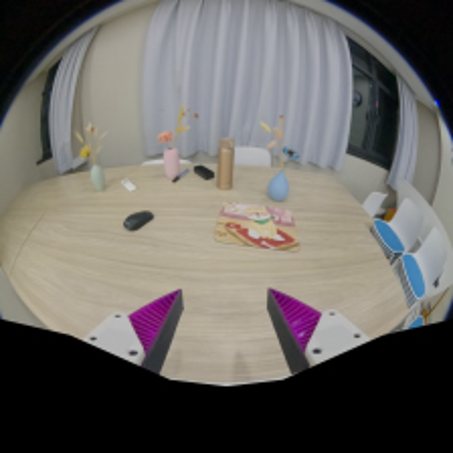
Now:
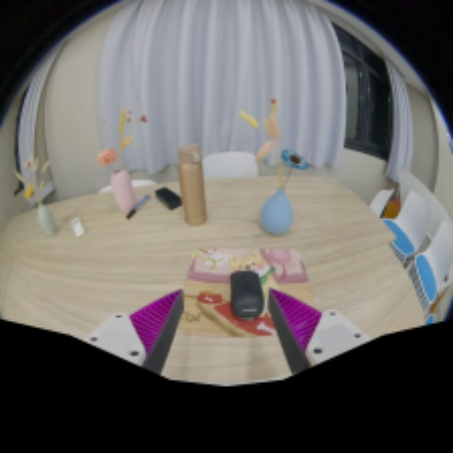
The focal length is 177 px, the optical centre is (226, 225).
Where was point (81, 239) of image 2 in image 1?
[134, 192]
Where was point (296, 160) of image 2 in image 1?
[291, 153]
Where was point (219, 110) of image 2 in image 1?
[243, 112]
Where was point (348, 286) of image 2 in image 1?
[324, 236]
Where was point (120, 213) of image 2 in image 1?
[166, 178]
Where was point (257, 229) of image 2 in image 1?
[265, 196]
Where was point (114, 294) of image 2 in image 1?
[167, 221]
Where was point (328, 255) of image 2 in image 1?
[311, 218]
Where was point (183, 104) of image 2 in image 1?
[216, 104]
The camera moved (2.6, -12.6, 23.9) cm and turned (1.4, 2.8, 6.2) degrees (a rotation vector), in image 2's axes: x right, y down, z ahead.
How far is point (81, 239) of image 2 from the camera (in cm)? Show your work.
In image 1: (134, 192)
Lens distortion: too large to triangulate
Depth ≈ 42.6 cm
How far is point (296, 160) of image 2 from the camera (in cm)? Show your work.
In image 1: (291, 153)
Lens distortion: too large to triangulate
Depth ≈ 33.2 cm
